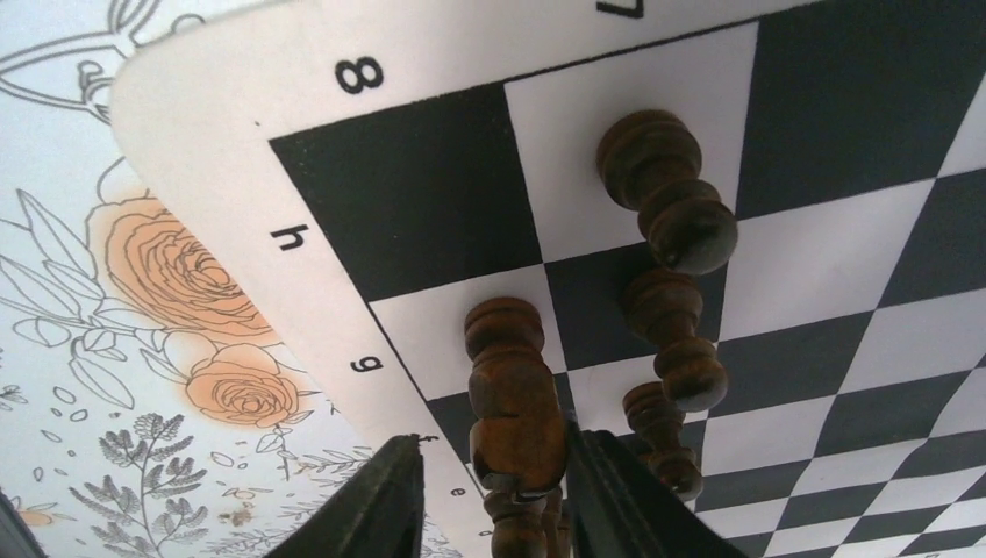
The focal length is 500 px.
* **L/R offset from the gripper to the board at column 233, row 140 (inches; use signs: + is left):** +1.7
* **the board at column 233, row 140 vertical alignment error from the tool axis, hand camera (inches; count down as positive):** -2.3
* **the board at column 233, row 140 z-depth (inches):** 3.0
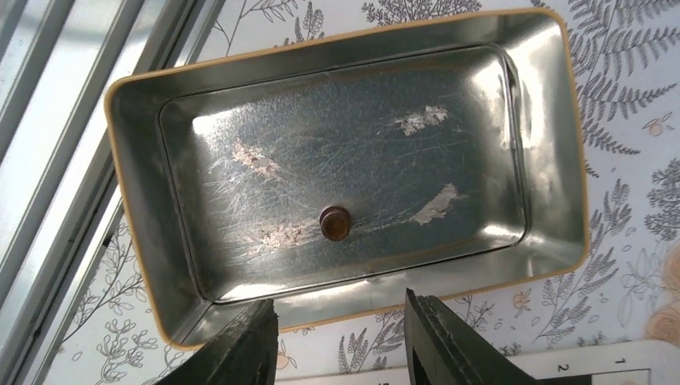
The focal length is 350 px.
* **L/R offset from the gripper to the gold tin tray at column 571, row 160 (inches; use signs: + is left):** -4.2
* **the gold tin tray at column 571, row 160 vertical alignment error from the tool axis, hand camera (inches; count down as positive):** -0.7
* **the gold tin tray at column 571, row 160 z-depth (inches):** 6.4
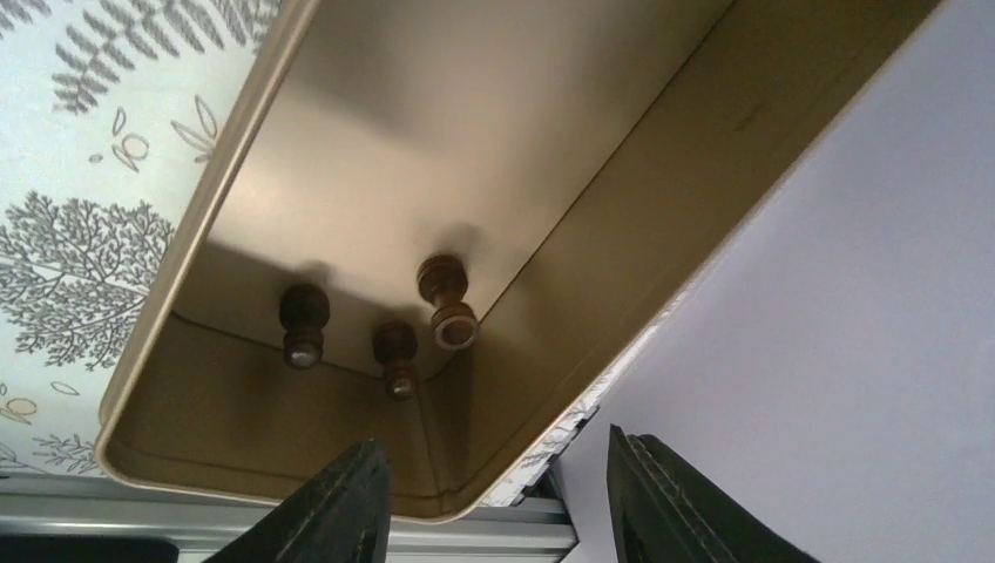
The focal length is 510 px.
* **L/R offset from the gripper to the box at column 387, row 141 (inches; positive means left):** +1.4
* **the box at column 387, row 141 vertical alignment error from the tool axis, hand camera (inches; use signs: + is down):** -1.9
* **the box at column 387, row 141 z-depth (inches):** 5.6
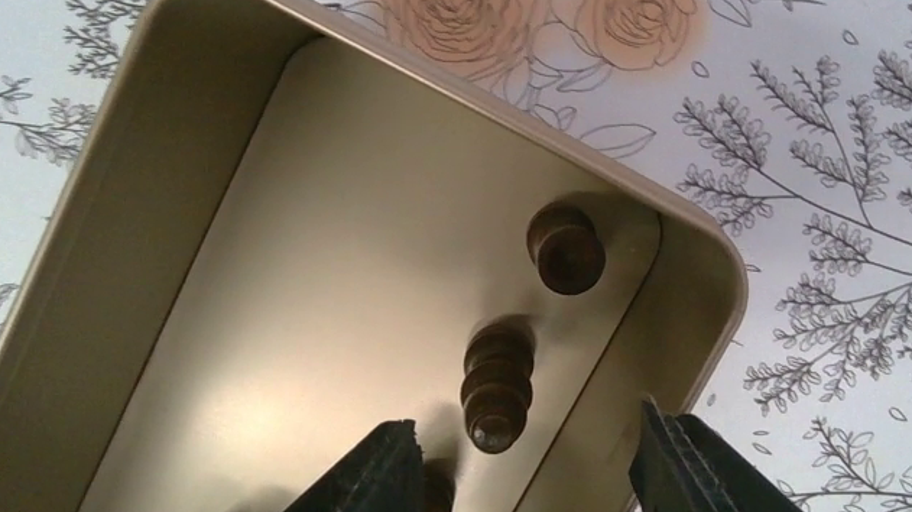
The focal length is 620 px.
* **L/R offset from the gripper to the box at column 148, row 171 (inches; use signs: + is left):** +2.8
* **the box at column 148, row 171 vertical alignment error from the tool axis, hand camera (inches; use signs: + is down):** -1.4
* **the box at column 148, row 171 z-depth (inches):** 4.3
